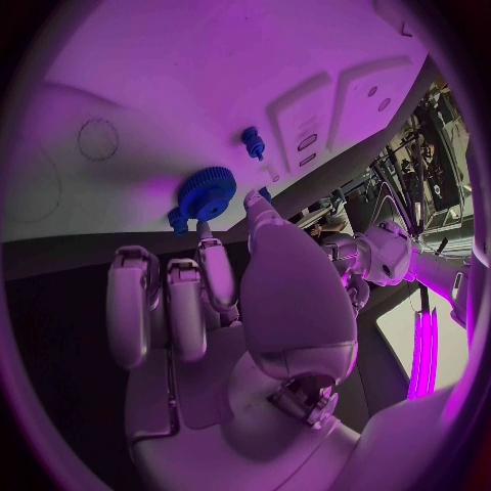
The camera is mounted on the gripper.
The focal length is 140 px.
| the blue gear at (207, 193) breadth (inches) | 2 |
